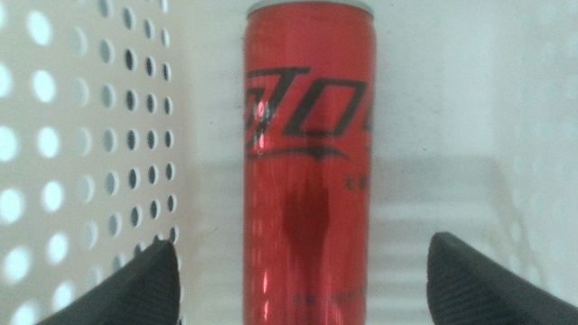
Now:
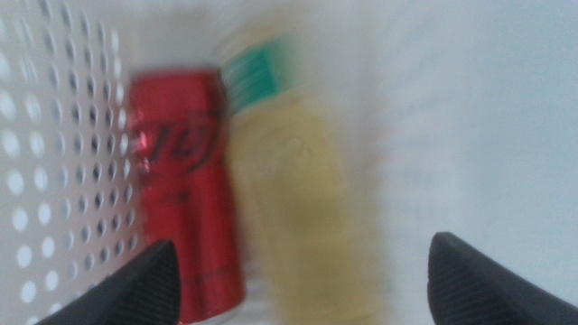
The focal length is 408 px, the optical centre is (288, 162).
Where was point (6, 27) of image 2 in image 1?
out of view
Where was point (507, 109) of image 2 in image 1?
out of view
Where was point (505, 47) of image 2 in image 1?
out of view
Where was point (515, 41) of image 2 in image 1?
out of view
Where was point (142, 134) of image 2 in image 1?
moved
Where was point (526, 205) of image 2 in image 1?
out of view
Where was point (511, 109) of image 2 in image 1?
out of view
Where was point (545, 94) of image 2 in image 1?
out of view
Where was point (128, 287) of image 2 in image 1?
on the gripper
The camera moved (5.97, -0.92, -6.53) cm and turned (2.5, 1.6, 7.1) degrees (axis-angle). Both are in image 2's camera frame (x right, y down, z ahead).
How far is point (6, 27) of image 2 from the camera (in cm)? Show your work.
In image 1: out of view, so can't triangulate
Depth by eye ≈ 18.2 cm
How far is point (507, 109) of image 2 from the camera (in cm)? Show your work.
In image 1: out of view, so can't triangulate
Depth by eye ≈ 28.5 cm
